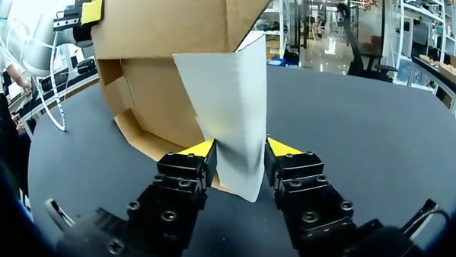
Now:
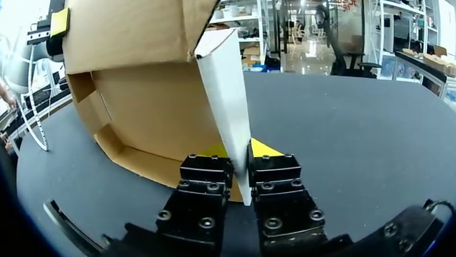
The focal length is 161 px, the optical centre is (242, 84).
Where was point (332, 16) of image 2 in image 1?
[353, 14]
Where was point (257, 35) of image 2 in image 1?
[278, 28]
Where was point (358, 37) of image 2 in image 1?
[377, 38]
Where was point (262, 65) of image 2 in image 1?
[281, 59]
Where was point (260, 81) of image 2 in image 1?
[278, 76]
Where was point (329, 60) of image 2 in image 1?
[347, 59]
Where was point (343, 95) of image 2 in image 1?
[356, 95]
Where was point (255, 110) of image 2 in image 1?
[272, 101]
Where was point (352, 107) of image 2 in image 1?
[363, 107]
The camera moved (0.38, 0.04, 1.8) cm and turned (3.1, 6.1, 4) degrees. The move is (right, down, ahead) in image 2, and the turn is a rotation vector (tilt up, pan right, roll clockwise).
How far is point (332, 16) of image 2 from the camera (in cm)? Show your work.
In image 1: (353, 14)
Lens distortion: too large to triangulate
Depth by eye ≈ 248.8 cm
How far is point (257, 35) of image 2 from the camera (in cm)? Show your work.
In image 1: (278, 28)
Lens distortion: small
Without the rotation = (278, 28) rotated by (-3.1, -6.1, -4) degrees = (256, 37)
Parallax in y = 37 - 35 = 2 px, too small to triangulate
Depth by eye ≈ 251.3 cm
